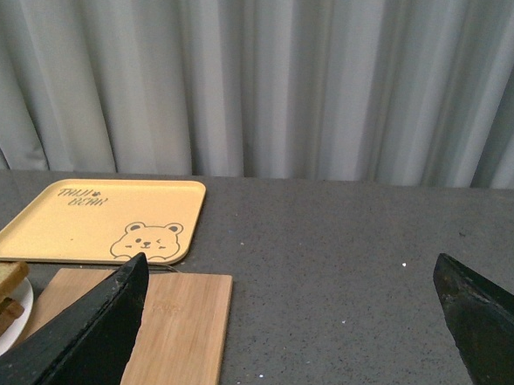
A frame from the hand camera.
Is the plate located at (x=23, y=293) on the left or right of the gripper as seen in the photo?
Left
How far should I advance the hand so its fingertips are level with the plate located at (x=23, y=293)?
22 centimeters
